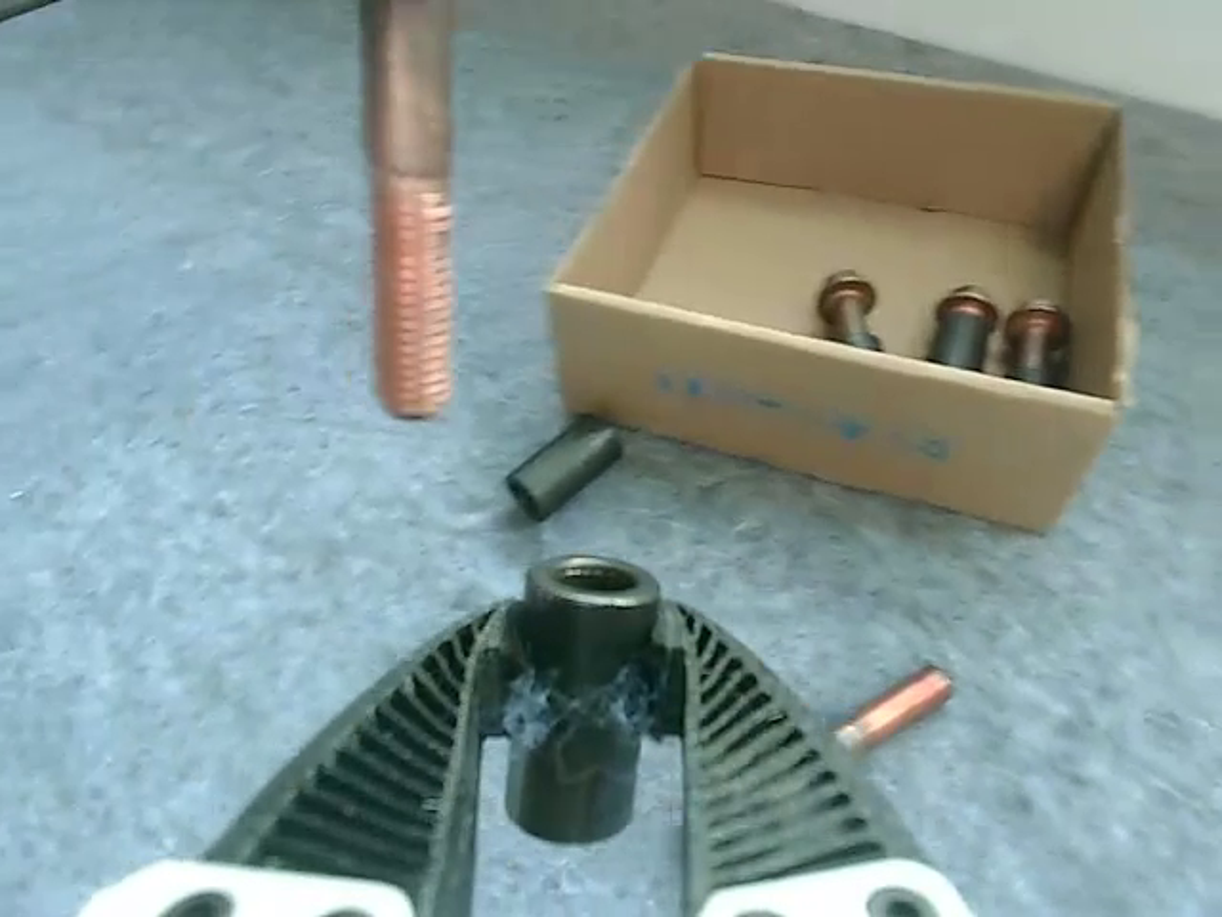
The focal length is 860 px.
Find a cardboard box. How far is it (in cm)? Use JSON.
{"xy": [778, 172], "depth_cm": 34.4}
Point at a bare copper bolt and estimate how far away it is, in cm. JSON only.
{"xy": [1037, 329], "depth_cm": 27.3}
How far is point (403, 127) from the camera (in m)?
0.09
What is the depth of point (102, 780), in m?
0.22
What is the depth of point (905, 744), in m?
0.21
